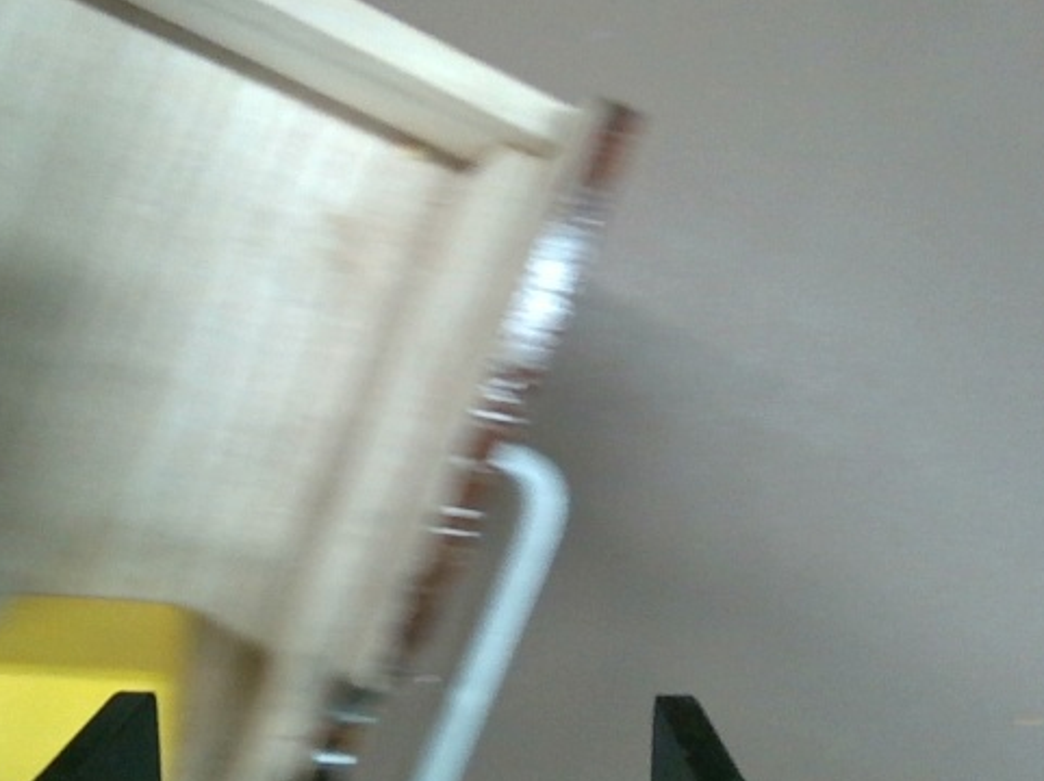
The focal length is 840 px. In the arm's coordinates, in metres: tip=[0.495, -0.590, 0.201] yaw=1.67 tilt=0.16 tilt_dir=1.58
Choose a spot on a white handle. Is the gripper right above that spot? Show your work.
White handle: at (485, 682)
Going straight down, the gripper lands at: (386, 641)
Gap right in the image ≈ 0.053 m
Gap up in the image ≈ -0.078 m
Image right, in the arm's axes = (cos(yaw), sin(yaw)) = (cos(1.67), sin(1.67)) = (-0.099, 0.995)
Image up, in the arm's axes = (-sin(yaw), cos(yaw)) = (-0.995, -0.099)
Move = gap right × image right + gap up × image up = 0.053 × (-0.099, 0.995) + (-0.078) × (-0.995, -0.099) = (0.072, 0.060) m
Goal = tip + move = (0.495, -0.590) + (0.072, 0.060) = (0.567, -0.530) m
Length of the move = √(0.072² + 0.060²) = 0.094 m
Lined up (within 0.02 m)? 0.094 ≥ 0.02, so no
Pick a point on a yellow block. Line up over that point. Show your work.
Yellow block: at (51, 727)
Going straight down, the gripper lands at: (386, 641)
Gap right in the image ≈ -0.091 m
Gap up in the image ≈ -0.026 m
Image right, in the arm's axes = (cos(yaw), sin(yaw)) = (cos(1.67), sin(1.67)) = (-0.099, 0.995)
Image up, in the arm's axes = (-sin(yaw), cos(yaw)) = (-0.995, -0.099)
Move = gap right × image right + gap up × image up = -0.091 × (-0.099, 0.995) + (-0.026) × (-0.995, -0.099) = (0.035, -0.088) m
Goal = tip + move = (0.495, -0.590) + (0.035, -0.088) = (0.530, -0.678) m
Length of the move = √(0.035² + (-0.088)²) = 0.095 m
Lined up to begin with (within 0.02 m)? 0.095 ≥ 0.02, so no
